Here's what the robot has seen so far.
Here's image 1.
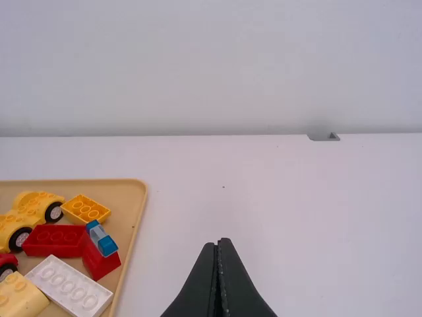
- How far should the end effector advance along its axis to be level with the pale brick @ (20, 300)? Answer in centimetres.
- ~8.8 centimeters
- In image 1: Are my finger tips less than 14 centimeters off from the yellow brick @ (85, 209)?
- No
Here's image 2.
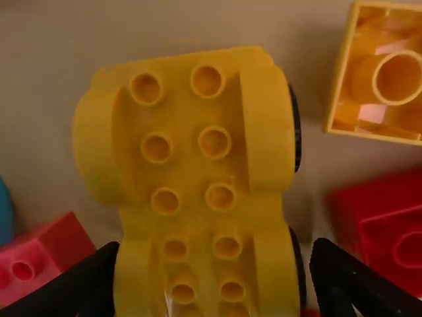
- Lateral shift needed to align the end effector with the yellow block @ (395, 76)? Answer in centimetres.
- 4.7 centimeters to the right
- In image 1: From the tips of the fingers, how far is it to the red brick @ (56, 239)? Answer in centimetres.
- ~28.2 centimeters
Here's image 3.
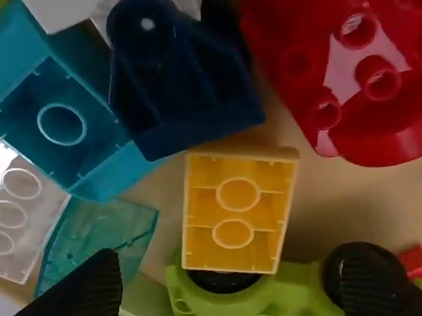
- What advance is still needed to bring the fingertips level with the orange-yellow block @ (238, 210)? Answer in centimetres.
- ~2.7 centimeters
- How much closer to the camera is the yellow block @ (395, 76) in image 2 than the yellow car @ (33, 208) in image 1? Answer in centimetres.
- 26.4 centimeters
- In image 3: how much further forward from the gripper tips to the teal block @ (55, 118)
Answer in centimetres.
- ~2.2 centimeters
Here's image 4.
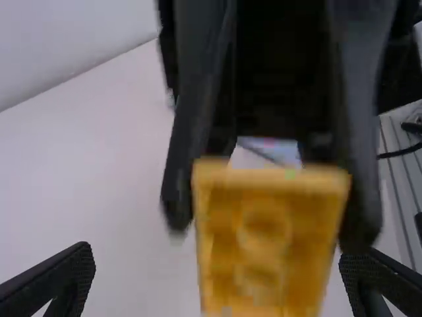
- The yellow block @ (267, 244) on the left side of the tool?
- No
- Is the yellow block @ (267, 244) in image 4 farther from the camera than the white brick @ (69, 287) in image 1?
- No
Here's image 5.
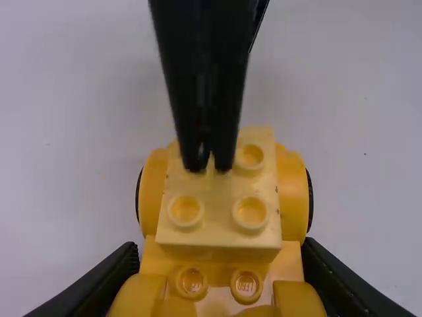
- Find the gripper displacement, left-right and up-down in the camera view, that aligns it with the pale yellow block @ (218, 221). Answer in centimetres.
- 0.0 centimeters to the right and 2.8 centimeters up
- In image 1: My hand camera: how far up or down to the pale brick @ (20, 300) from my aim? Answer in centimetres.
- 15.1 centimeters down
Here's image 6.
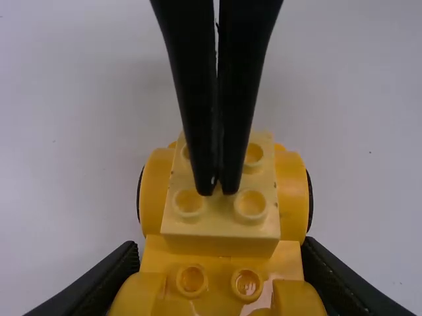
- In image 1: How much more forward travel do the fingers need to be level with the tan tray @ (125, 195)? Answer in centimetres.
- ~25.9 centimeters
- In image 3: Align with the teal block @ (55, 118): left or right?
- Left
